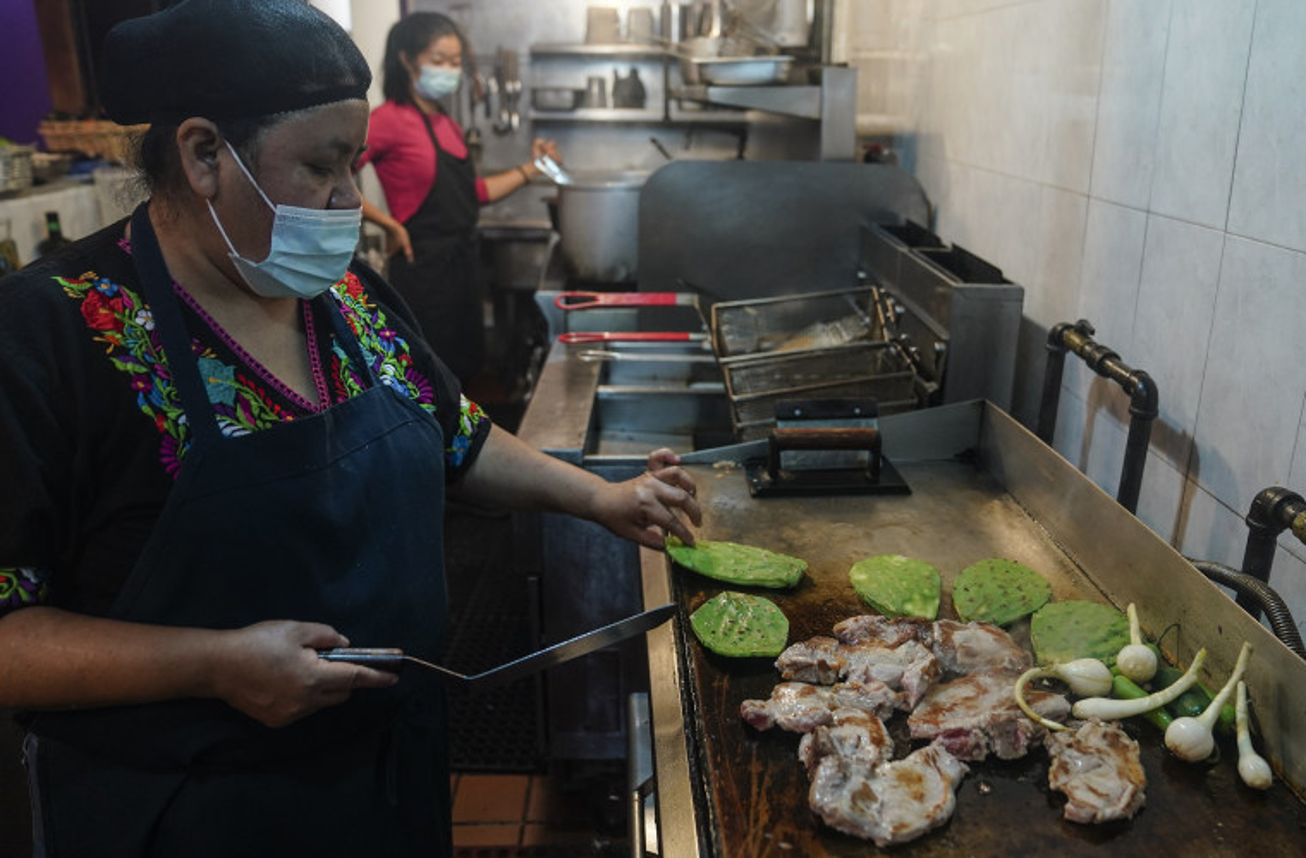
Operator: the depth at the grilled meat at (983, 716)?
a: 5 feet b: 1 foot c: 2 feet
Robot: a: 5 feet
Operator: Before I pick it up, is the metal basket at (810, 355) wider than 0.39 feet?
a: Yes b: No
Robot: a: Yes
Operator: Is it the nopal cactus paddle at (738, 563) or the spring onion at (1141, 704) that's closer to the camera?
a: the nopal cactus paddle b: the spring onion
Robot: b: the spring onion
